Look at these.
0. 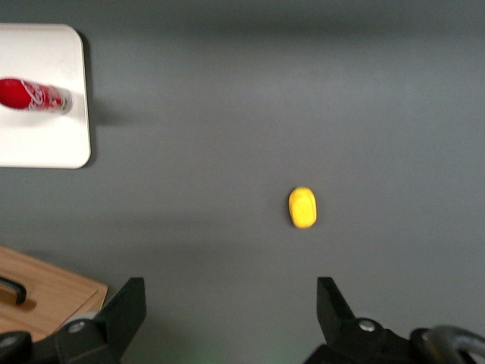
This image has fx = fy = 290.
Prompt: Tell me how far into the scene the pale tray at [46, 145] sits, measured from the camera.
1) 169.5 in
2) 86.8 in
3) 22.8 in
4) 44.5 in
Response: 3) 22.8 in

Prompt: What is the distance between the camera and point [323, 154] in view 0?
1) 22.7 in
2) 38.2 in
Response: 1) 22.7 in

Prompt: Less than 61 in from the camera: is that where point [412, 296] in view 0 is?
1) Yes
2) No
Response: 1) Yes

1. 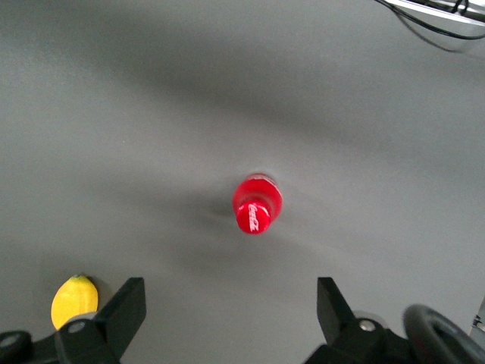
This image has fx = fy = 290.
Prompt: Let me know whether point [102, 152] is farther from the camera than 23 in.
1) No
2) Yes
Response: 1) No

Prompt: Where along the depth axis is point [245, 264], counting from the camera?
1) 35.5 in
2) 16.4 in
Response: 2) 16.4 in

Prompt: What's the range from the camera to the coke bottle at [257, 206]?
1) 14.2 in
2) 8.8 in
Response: 2) 8.8 in

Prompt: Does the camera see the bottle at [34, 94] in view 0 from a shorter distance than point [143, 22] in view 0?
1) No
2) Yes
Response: 2) Yes

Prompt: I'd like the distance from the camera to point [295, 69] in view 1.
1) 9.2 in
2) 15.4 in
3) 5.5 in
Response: 2) 15.4 in

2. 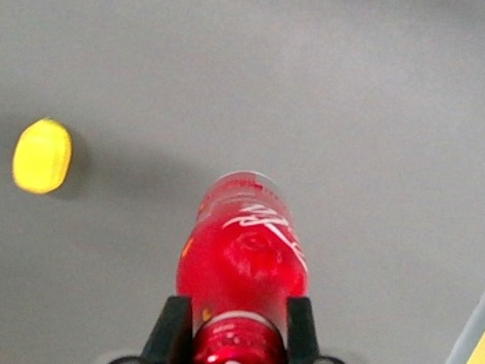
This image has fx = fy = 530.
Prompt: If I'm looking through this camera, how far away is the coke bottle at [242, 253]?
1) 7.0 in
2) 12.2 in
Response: 1) 7.0 in

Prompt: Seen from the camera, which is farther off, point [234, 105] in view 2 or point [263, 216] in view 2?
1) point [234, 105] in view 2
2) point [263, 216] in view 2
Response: 1) point [234, 105] in view 2

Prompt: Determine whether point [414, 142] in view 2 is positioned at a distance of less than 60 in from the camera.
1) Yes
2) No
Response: 1) Yes

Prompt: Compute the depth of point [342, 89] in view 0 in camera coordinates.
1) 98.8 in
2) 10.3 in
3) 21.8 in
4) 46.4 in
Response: 3) 21.8 in

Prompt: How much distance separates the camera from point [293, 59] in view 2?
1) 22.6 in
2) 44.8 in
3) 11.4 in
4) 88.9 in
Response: 1) 22.6 in

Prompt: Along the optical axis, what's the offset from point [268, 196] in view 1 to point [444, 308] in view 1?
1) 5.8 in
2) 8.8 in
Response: 1) 5.8 in

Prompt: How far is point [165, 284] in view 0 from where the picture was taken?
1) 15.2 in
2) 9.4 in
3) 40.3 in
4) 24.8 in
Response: 4) 24.8 in

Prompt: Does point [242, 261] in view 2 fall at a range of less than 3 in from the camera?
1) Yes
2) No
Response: 2) No

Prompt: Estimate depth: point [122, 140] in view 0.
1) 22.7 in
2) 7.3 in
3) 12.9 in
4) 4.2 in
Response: 1) 22.7 in

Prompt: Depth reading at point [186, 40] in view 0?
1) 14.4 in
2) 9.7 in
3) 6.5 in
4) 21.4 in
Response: 4) 21.4 in

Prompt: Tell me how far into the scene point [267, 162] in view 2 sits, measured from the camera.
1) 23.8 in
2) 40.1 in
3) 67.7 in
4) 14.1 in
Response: 1) 23.8 in

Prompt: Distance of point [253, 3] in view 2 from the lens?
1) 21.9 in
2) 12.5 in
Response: 1) 21.9 in

